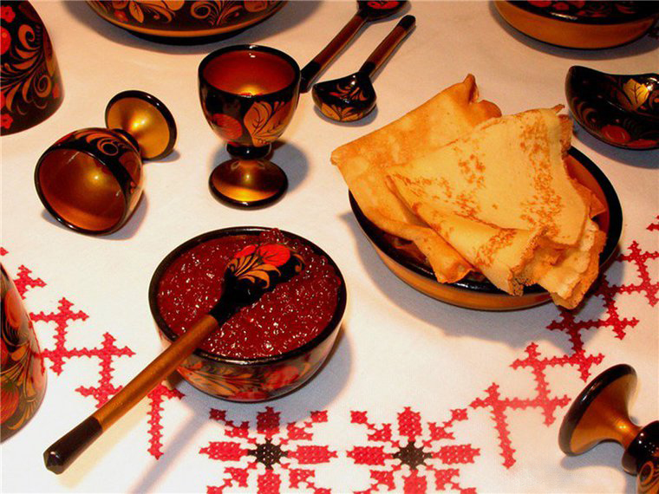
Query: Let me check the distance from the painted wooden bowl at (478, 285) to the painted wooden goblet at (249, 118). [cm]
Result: 17.1
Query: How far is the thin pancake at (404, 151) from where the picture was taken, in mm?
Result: 672
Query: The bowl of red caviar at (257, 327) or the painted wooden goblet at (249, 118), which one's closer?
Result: bowl of red caviar
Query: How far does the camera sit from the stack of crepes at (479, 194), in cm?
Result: 63.0
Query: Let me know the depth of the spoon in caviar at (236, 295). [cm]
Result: 57.4
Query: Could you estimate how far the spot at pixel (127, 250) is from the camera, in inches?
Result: 26.6
